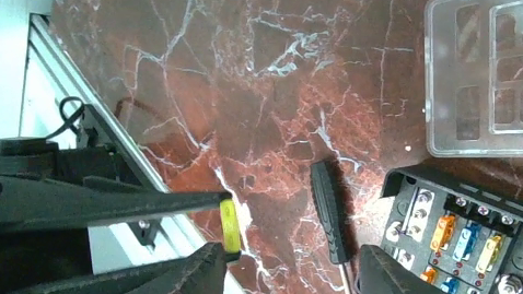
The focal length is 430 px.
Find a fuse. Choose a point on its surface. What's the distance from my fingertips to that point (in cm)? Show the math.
Where the fingertips would meet: pixel (277, 249), depth: about 14.9 cm
Fuse: pixel (228, 227), depth: about 15.9 cm
Ahead = object depth - fingertip depth = 15.9 - 14.9 = 1.0 cm
Right of the fingertips: about -1.9 cm
Down from the fingertips: about -0.7 cm
Total distance = sqrt(ahead^2 + right^2 + down^2) = sqrt(1.0^2 + (-1.9)^2 + (-0.7)^2) = 2.3 cm
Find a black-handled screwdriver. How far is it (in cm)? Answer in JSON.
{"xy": [329, 213], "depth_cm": 29.8}
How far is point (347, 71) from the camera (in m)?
0.29
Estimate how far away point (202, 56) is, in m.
0.39
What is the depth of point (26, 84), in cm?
68.8
